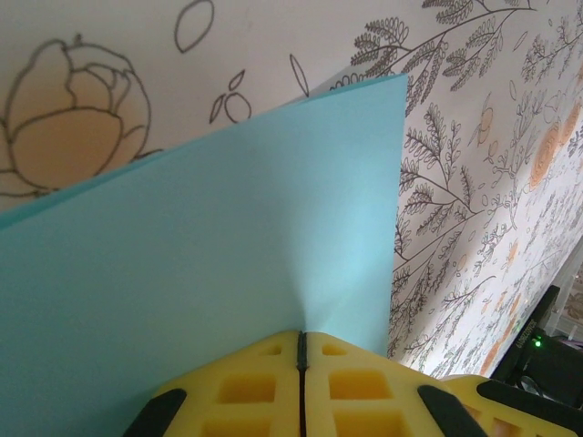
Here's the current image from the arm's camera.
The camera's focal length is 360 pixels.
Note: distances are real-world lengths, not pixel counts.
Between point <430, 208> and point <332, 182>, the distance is 2.3 inches.
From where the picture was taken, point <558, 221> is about 12.8 inches away.
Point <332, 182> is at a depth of 3.1 inches.
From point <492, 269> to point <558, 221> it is 6.6 inches.
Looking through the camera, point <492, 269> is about 8.4 inches away.
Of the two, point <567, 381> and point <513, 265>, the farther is point <567, 381>.
